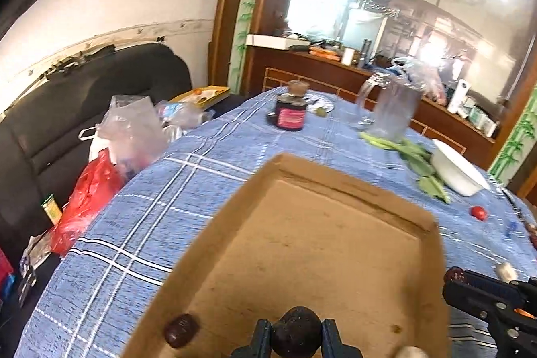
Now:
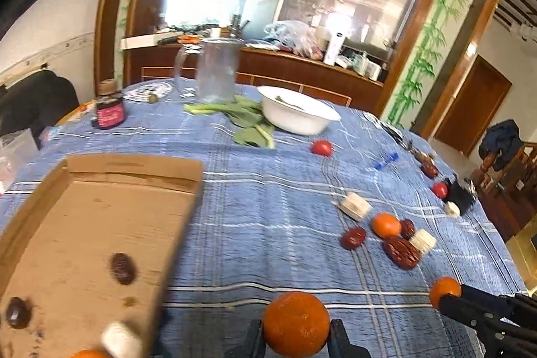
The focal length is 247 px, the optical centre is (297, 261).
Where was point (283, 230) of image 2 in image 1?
hidden
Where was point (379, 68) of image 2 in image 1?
[494, 125]
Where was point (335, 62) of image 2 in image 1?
[456, 111]
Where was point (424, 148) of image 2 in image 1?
[530, 217]
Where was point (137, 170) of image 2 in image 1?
[372, 200]
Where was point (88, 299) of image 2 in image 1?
[354, 321]
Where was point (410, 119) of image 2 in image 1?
[508, 177]
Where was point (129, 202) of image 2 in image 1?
[363, 228]
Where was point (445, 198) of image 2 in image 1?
out of view
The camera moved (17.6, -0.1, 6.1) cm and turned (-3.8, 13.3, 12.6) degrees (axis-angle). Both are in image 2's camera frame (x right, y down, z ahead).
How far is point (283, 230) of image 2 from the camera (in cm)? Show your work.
In image 1: hidden, so can't triangulate
Estimated depth ≈ 24.2 cm
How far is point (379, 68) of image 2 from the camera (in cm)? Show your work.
In image 1: (494, 125)
Lens distortion: too large to triangulate
Estimated depth ≈ 67.4 cm
